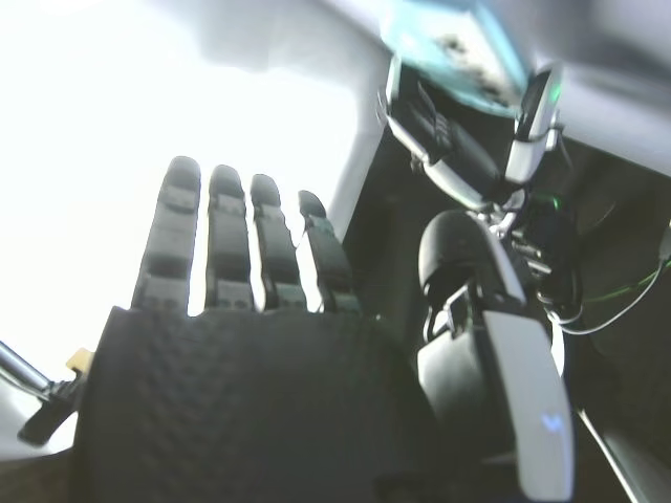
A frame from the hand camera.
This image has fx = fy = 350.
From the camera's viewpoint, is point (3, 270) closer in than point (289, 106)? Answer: Yep
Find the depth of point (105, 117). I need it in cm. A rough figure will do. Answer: 41
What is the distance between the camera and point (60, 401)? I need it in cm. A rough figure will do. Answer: 34
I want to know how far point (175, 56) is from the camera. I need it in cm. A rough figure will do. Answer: 43
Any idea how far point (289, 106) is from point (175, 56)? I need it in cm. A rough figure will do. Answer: 17
